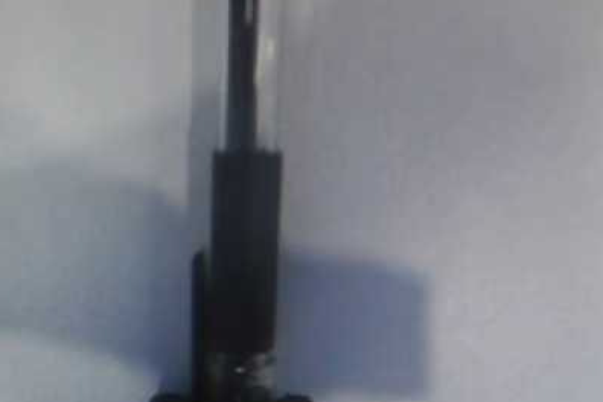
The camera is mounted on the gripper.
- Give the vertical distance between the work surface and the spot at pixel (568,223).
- About 0.00 metres.
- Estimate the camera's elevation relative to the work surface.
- About 0.11 metres.
